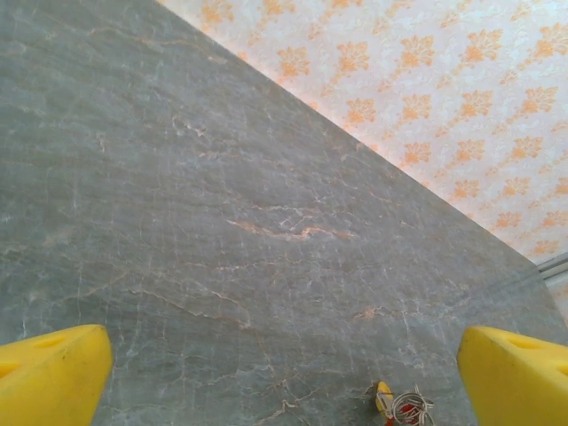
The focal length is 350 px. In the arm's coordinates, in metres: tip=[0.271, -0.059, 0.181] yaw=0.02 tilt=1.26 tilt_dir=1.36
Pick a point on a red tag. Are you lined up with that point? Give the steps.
Red tag: at (406, 409)
Where the gripper would land if it went straight down: below the picture
Error right in the picture ≈ 0.232 m
Error up in the picture ≈ 0.040 m
Picture right, in the arm's axes = (cos(yaw), sin(yaw)) = (cos(0.02), sin(0.02)) = (1.000, 0.020)
Picture up, in the arm's axes = (-sin(yaw), cos(yaw)) = (-0.020, 1.000)
Move = error right × picture right + error up × picture up = 0.232 × (1.000, 0.020) + 0.040 × (-0.020, 1.000) = (0.231, 0.045) m
Target = tip + move = (0.271, -0.059) + (0.231, 0.045) = (0.502, -0.014) m
Distance to move = √(0.231² + 0.045²) = 0.235 m
Lined up (within 0.02 m)? 0.235 ≥ 0.02, so no
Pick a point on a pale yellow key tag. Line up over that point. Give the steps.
Pale yellow key tag: at (384, 397)
Where the gripper would land if it went straight down: below the picture
Error right in the picture ≈ 0.229 m
Error up in the picture ≈ 0.054 m
Picture right, in the arm's axes = (cos(yaw), sin(yaw)) = (cos(0.02), sin(0.02)) = (1.000, 0.020)
Picture up, in the arm's axes = (-sin(yaw), cos(yaw)) = (-0.020, 1.000)
Move = error right × picture right + error up × picture up = 0.229 × (1.000, 0.020) + 0.054 × (-0.020, 1.000) = (0.228, 0.059) m
Target = tip + move = (0.271, -0.059) + (0.228, 0.059) = (0.499, 0.000) m
Distance to move = √(0.228² + 0.059²) = 0.236 m
Lined up before moving (within 0.02 m)? 0.236 ≥ 0.02, so no
